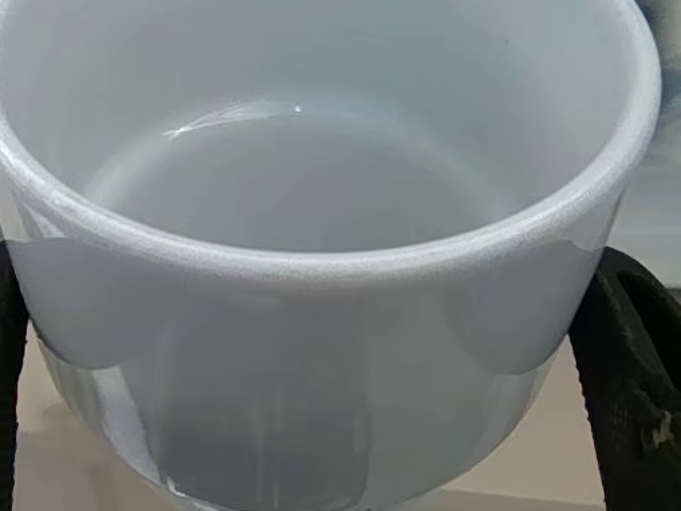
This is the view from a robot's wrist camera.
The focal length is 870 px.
From this vantage point, how far off is the cup located at (x=310, y=191)?
5.5 inches
Guess how far the spot at (x=500, y=294) is from the lens.
3.4 inches
how far away is the spot at (x=674, y=266) from the camera in this shot
19.4 inches
